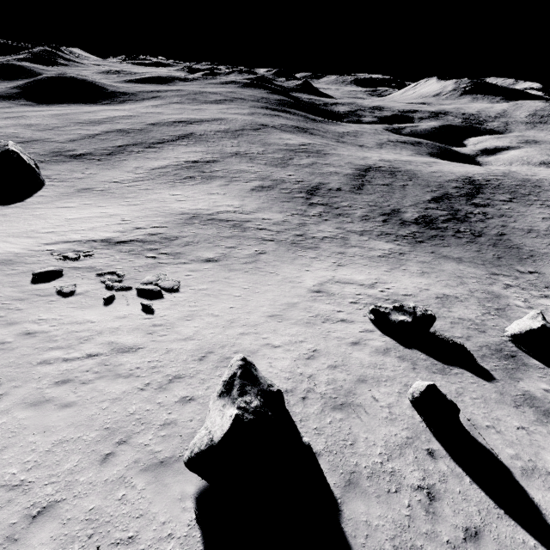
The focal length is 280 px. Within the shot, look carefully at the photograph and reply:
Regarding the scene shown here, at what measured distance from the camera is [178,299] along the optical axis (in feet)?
48.1

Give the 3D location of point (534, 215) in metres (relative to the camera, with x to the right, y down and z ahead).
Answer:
(38.20, -8.78, 40.41)

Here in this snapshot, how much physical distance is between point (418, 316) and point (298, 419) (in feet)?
31.5

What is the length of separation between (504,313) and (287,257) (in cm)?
1680

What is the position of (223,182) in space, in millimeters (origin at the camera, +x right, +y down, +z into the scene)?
(-7635, -13794, 41062)

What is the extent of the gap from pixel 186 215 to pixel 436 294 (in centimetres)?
2350

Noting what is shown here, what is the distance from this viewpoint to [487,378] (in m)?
12.9

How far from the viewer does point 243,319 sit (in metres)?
13.7

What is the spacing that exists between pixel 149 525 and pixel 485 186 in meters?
61.7

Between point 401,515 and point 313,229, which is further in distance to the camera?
point 313,229

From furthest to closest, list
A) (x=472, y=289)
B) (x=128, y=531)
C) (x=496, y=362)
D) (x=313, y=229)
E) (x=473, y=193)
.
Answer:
(x=473, y=193) → (x=313, y=229) → (x=472, y=289) → (x=496, y=362) → (x=128, y=531)

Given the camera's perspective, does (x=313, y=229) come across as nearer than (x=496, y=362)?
No

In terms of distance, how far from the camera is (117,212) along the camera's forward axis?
27.4 metres

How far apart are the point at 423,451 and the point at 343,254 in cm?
1830

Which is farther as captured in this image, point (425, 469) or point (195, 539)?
point (425, 469)

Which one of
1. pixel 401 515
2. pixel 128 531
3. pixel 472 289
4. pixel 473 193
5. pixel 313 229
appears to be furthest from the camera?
pixel 473 193

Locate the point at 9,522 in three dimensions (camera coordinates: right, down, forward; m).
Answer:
(-5.42, 5.05, 5.62)

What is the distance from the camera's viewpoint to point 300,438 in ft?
24.7

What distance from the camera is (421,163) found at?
200ft

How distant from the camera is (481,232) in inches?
1382

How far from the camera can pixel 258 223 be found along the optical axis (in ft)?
92.8

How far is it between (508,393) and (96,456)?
1573 centimetres

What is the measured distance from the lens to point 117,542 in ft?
18.2
